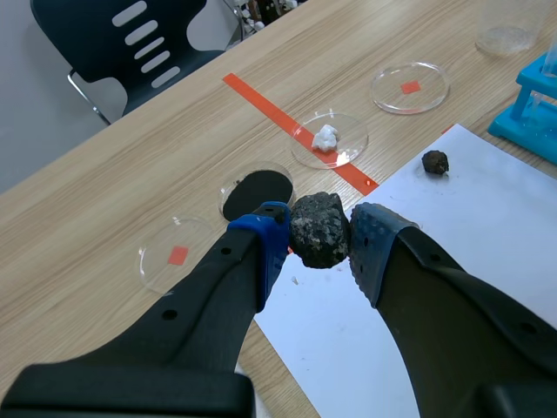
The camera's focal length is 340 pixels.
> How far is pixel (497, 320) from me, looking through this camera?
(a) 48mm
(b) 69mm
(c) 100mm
b
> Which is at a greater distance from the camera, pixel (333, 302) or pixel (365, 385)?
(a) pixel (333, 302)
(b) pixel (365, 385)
a
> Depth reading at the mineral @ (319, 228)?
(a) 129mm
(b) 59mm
a
